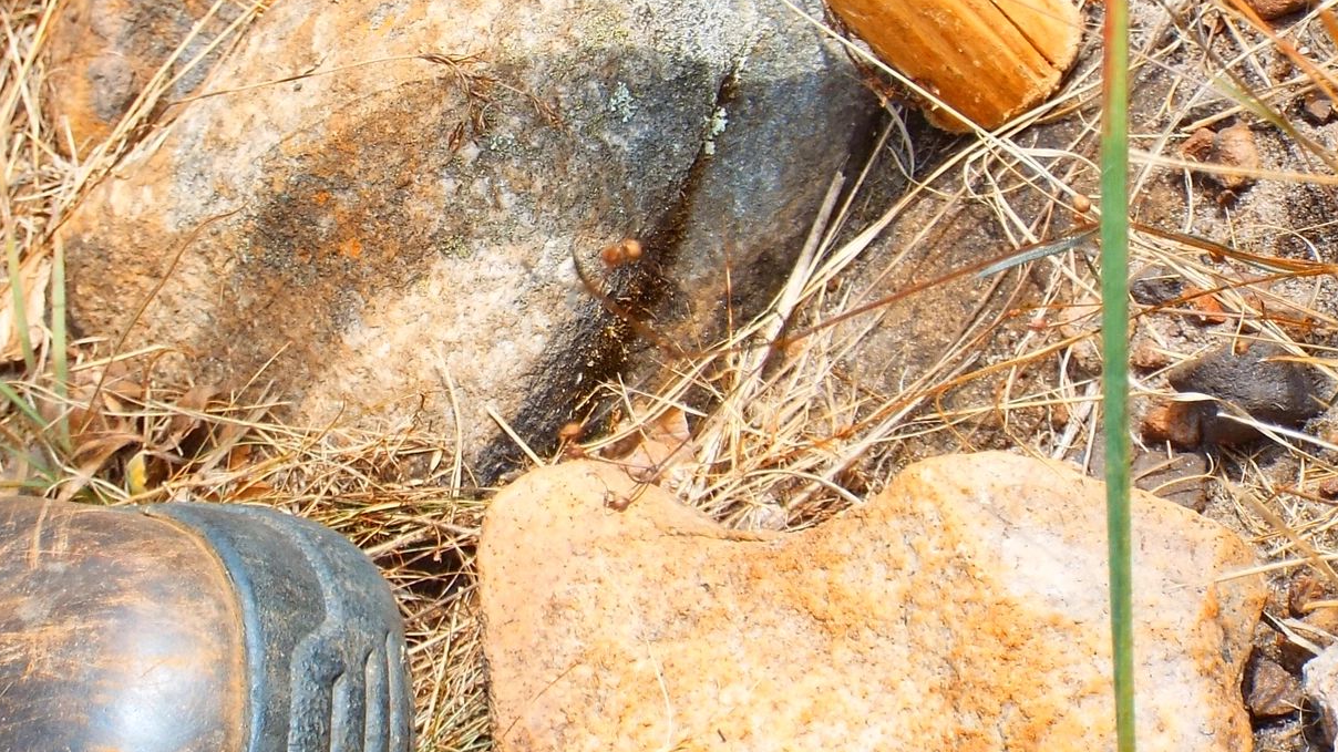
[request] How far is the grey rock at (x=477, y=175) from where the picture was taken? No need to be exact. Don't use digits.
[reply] forty centimetres
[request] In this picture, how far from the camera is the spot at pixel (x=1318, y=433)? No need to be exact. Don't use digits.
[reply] thirty-four centimetres
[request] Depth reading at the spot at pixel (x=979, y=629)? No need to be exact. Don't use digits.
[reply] thirty-four centimetres
